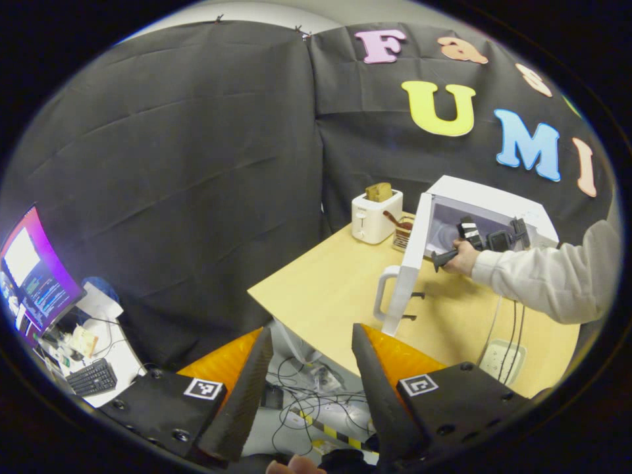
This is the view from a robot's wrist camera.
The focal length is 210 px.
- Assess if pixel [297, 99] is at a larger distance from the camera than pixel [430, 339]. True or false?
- true
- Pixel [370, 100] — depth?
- 86.3 cm
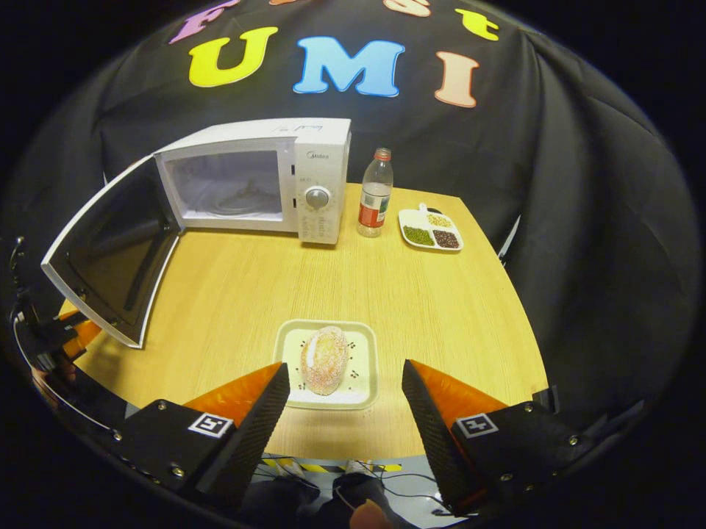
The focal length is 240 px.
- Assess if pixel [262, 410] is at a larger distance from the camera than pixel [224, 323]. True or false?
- false
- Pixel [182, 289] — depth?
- 36.8 cm
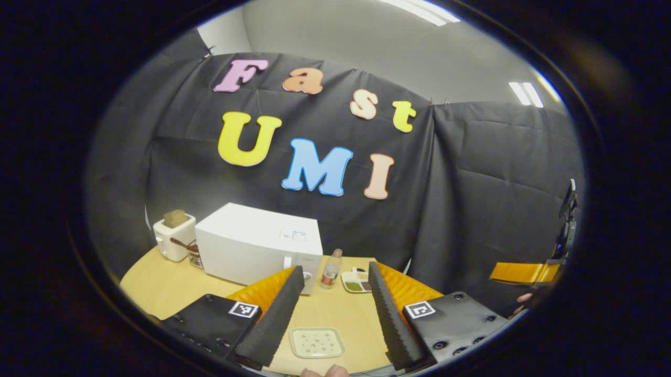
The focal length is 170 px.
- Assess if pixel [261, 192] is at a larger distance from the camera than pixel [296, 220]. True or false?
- true
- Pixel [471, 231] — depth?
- 71.0 cm
